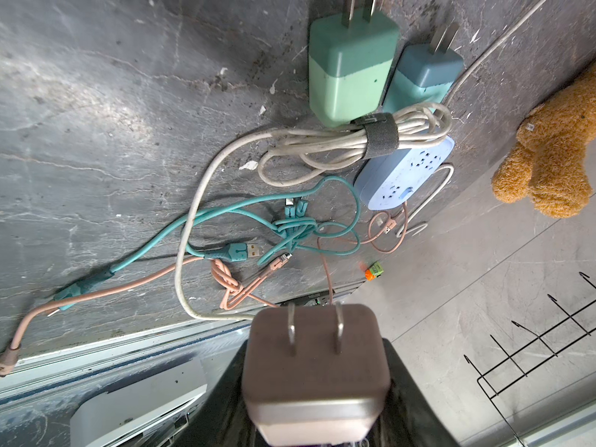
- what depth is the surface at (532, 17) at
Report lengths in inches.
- approximately 8.2 inches
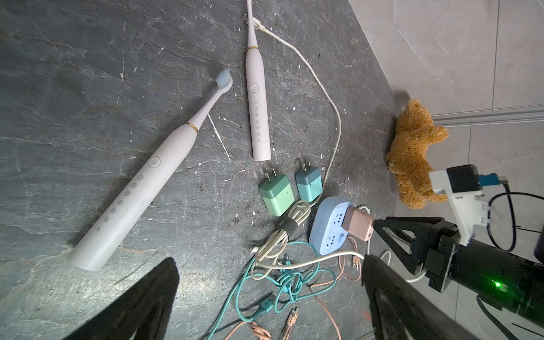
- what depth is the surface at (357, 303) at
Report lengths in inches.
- approximately 20.2 inches
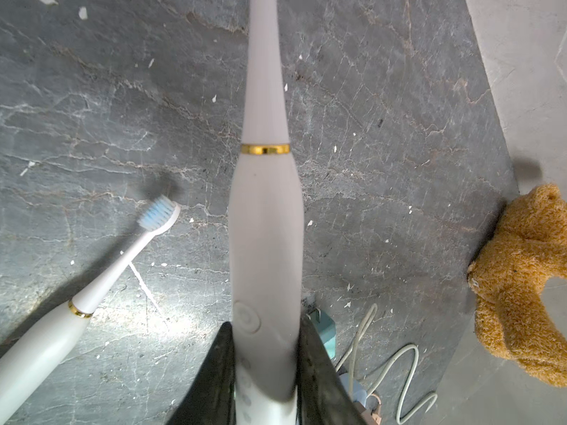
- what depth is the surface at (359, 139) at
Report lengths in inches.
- approximately 9.3 inches
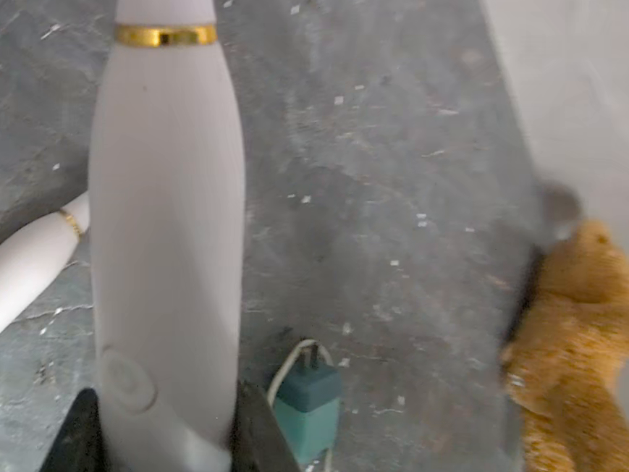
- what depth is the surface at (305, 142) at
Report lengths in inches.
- approximately 12.7 inches
